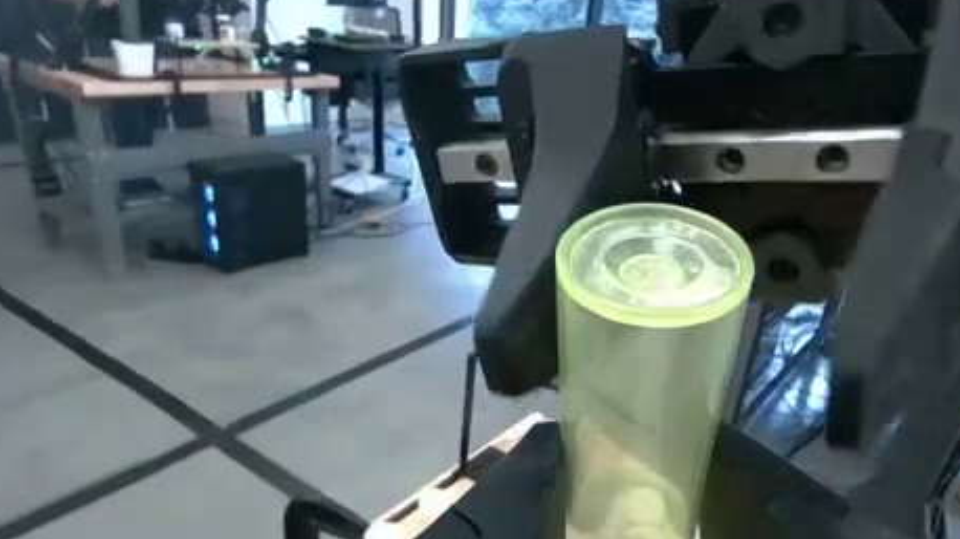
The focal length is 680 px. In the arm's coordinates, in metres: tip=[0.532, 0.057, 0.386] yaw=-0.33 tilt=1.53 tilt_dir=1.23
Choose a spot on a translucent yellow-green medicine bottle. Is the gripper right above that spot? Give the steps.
Translucent yellow-green medicine bottle: at (650, 393)
Spot straight below the gripper: (625, 456)
Error right in the image ≈ -0.002 m
Error up in the image ≈ -0.021 m, after correcting for the viewing angle (in raw pixels, the point is above the landing spot)
Image right, in the arm's axes = (cos(yaw), sin(yaw)) = (cos(-0.33), sin(-0.33)) = (0.946, -0.324)
Image up, in the arm's axes = (-sin(yaw), cos(yaw)) = (0.324, 0.946)
Move = error right × image right + error up × image up = -0.002 × (0.946, -0.324) + (-0.021) × (0.324, 0.946) = (-0.009, -0.019) m
Goal = tip + move = (0.532, 0.057) + (-0.009, -0.019) = (0.523, 0.038) m
Length of the move = √((-0.009)² + (-0.019)²) = 0.021 m
Lined up (within 0.02 m)? 0.021 ≥ 0.02, so no
